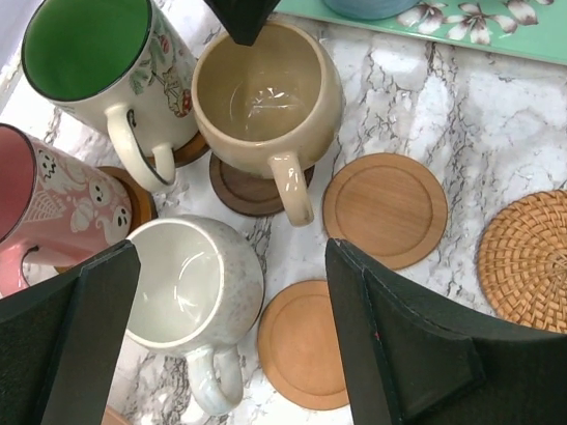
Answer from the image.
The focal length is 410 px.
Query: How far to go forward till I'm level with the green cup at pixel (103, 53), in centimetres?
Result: 23.0 cm
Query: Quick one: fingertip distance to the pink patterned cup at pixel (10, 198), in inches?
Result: 9.0 in
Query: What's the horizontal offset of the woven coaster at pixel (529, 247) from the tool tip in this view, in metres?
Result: right: 0.197 m
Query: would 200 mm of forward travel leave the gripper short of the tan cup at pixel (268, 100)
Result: no
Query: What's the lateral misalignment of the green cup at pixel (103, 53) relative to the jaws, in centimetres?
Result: left: 11.5 cm
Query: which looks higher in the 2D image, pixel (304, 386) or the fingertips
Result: the fingertips
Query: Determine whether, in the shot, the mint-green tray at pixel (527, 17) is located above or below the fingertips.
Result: above
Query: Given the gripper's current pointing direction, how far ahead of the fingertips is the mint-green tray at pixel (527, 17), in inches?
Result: 8.8 in
